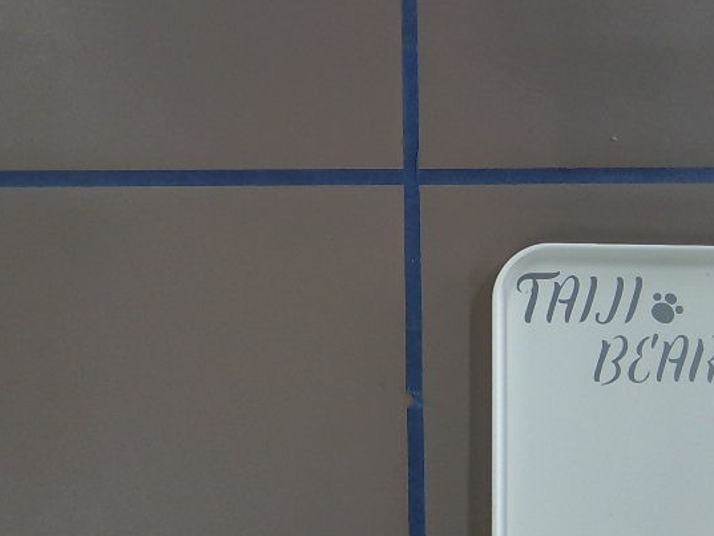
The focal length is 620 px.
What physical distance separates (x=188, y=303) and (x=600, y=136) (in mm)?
274

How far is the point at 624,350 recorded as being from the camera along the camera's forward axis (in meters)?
0.375

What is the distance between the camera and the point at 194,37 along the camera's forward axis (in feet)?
1.246

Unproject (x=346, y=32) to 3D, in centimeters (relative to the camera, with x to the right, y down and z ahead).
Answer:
(-0.7, -14.5, 38.1)

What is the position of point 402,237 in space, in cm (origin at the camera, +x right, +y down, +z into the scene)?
(2.8, -1.9, 37.8)

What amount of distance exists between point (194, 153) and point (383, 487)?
0.232m

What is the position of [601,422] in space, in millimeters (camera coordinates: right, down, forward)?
(149, 94, 373)

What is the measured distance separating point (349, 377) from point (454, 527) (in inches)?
4.34

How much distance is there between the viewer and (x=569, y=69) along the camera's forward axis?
0.382 meters

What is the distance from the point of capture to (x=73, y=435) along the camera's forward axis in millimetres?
372

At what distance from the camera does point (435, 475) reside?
1.225 feet

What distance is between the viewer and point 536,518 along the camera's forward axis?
370 millimetres

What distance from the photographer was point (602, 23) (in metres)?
0.383

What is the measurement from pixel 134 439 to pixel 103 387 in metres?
0.036

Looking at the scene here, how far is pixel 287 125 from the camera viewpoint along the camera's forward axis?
379 mm

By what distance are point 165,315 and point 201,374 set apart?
4.1 centimetres

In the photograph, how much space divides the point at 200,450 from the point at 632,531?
0.869ft

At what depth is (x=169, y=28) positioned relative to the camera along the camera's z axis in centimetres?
38.0
